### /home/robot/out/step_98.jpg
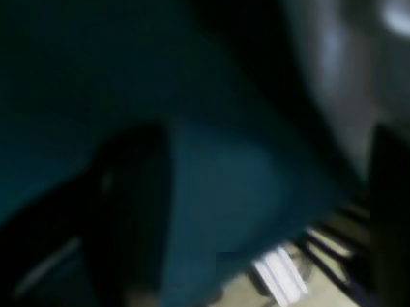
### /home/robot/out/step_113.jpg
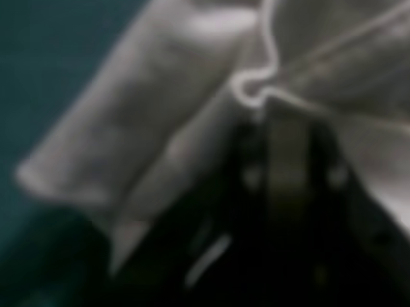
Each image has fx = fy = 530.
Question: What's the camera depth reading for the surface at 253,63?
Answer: 119 millimeters

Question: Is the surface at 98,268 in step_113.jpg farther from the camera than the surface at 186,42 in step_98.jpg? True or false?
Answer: true

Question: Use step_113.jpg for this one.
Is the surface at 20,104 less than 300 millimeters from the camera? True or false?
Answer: true

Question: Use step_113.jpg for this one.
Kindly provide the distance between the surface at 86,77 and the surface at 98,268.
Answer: 48 millimeters

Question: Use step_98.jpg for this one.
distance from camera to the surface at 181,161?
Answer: 117 millimeters

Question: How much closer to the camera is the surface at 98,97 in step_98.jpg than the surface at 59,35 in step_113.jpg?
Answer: 31 millimeters

